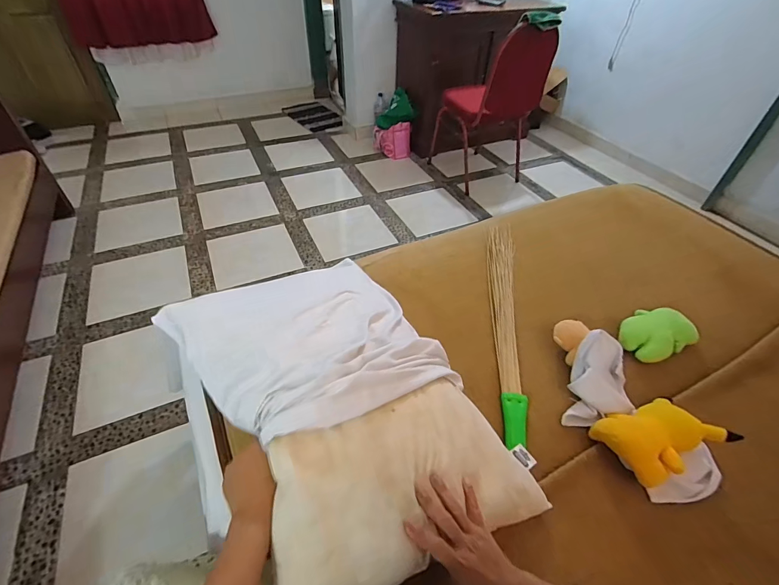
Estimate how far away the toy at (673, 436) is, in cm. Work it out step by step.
Edge pixels: (588, 431), (742, 439)
Actual span ≈ 26.7 cm
Apparent span = √((742 − 588)² + (439 − 431)²) = 154 px
Focal length ≈ 380 px
Distance from the camera = focal length × actual span / apparent span = 380 × 26.7 / 154 = 65.9 cm
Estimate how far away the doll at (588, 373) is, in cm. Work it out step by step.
Edge pixels: (580, 321), (580, 427)
Actual span ≈ 21.2 cm
Apparent span = 427 − 321 = 106 px
Distance from the camera = focal length × actual span / apparent span = 380 × 21.2 / 106 = 76.0 cm
